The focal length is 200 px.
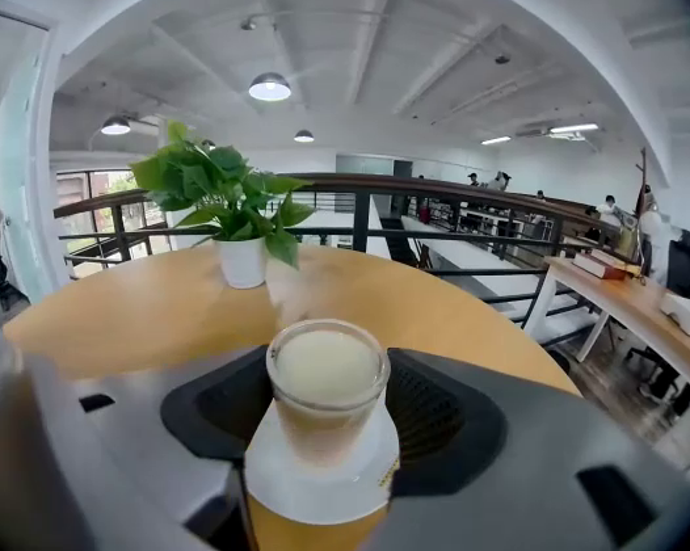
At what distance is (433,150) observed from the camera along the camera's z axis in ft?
17.199

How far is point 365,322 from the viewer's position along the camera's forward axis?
28.9cm

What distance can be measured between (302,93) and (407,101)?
2777 mm

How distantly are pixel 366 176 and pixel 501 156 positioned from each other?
7.435 meters

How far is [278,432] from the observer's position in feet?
0.450

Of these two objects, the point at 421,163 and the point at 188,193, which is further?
the point at 421,163

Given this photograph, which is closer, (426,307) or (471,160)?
(426,307)

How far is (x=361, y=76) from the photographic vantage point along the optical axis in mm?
3082

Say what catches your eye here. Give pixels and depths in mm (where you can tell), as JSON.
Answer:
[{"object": "dish", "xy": [320, 483]}, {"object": "cup", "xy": [325, 377], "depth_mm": 83}]

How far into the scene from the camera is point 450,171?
220.73 inches

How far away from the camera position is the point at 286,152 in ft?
16.778

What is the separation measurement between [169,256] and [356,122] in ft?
20.368

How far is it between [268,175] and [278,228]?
0.328ft

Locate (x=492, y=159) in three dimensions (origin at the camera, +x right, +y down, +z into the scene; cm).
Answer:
(519.7, -386.3, 532.9)

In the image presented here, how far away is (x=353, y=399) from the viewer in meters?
0.077

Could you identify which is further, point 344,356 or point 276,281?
point 276,281

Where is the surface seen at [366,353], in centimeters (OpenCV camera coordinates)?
(1.1, 3.8, 9.5)

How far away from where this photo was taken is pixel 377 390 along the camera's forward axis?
0.265ft
